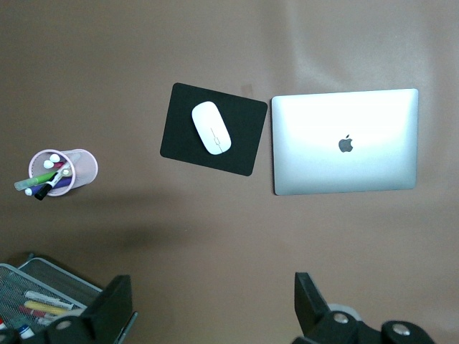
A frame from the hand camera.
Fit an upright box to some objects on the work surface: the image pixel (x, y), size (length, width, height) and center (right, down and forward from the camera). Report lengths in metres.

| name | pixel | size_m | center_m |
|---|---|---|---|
| pink mesh pen holder | [84, 168] | [0.091, 0.086, 0.092] | [-0.337, -0.006, 0.582] |

